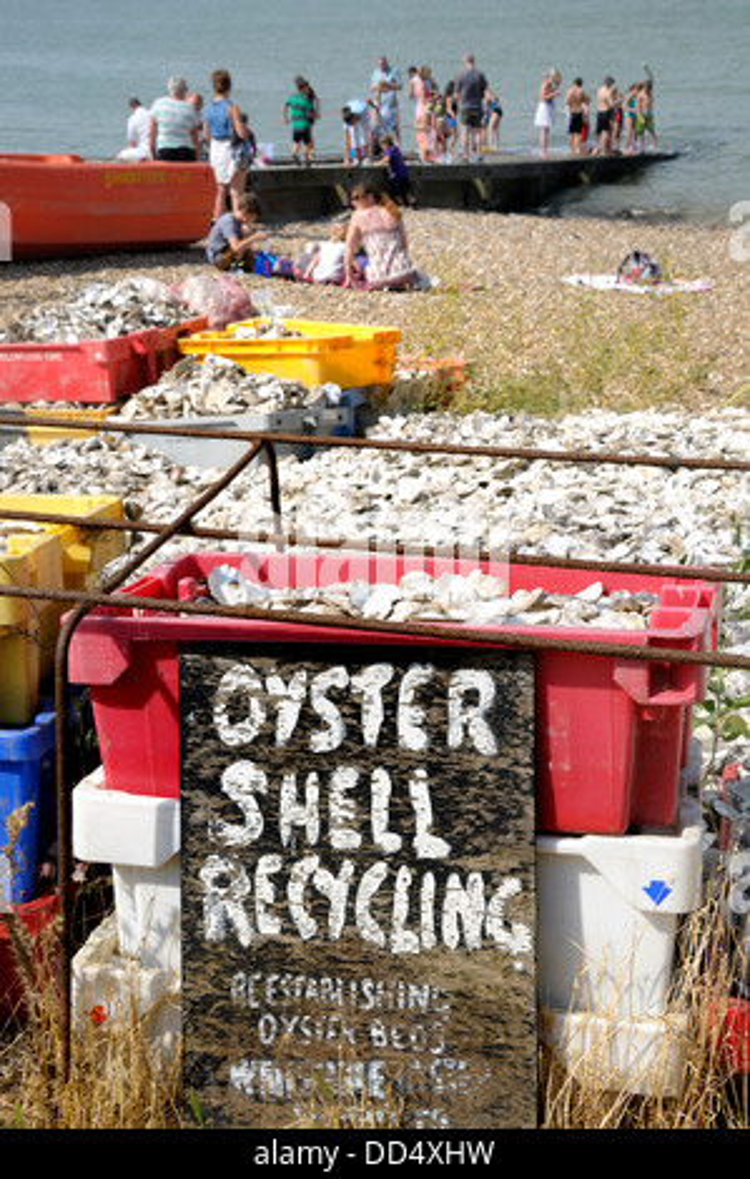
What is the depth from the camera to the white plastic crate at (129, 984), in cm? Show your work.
Opposite edges: (111, 915), (165, 1061)
Actual span parallel to the image plane ~ 31.4 cm
Span in pixels = sqrt((165 - 111)**2 + (1061 - 915)**2) = 156 px
Focal length ~ 1490 px
Depth = focal length * actual span / span in pixels = 1490 * 31.4 / 156 = 299.9 cm
